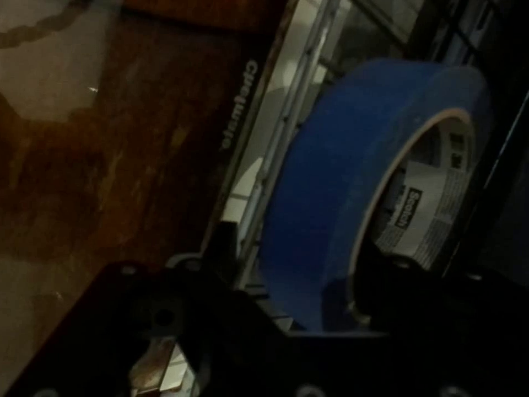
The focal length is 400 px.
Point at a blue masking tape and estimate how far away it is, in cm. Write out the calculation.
Pixel: (374, 114)
Endpoints: (273, 301), (446, 67)
Size in pixels = sqrt((446 - 273)^2 + (301 - 67)^2) = 291 px
True size ≈ 9.8 cm
Distance = focal length * true size / size in pixels = 400 * 9.8 / 291 = 13.5 cm
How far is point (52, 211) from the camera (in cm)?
16.2
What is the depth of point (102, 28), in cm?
15.0
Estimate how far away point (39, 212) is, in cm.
15.9
